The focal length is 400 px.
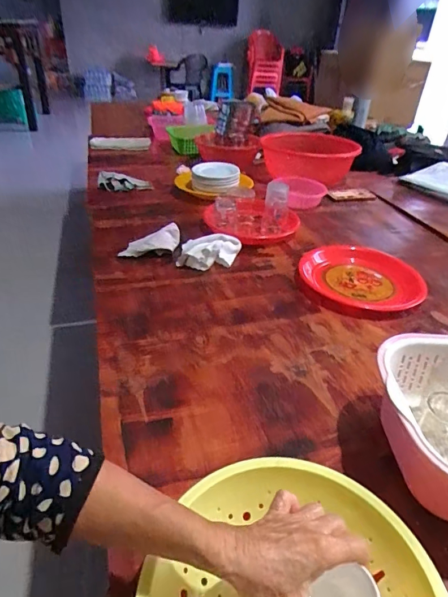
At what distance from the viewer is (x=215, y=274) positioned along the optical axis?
89.2cm

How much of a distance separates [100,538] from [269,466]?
7.39 inches

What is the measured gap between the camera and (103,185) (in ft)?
4.410

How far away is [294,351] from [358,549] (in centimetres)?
37.7

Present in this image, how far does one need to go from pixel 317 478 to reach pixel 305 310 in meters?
0.395

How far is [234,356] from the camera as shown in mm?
665

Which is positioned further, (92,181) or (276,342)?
(92,181)

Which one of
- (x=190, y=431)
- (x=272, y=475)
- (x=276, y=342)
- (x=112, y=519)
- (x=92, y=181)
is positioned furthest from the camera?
(x=92, y=181)

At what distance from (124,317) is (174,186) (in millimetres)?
705

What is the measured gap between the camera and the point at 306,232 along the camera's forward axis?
105.2 cm

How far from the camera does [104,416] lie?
55.8 centimetres

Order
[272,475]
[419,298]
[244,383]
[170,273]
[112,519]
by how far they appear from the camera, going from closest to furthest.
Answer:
1. [112,519]
2. [272,475]
3. [244,383]
4. [419,298]
5. [170,273]

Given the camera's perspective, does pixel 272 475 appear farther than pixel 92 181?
No

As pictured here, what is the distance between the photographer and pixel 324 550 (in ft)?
1.029

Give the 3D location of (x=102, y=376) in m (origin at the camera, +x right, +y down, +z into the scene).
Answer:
(-0.187, 0.120, 0.617)

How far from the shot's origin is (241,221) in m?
1.144

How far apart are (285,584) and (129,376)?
393 millimetres

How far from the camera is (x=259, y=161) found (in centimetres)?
161.3

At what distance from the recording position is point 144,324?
28.61 inches

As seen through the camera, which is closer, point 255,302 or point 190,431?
point 190,431

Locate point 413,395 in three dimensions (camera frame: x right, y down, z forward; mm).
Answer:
(274, 140, 581)

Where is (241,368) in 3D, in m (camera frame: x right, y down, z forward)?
(0.029, 0.112, 0.645)

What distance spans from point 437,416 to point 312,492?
22.2 cm
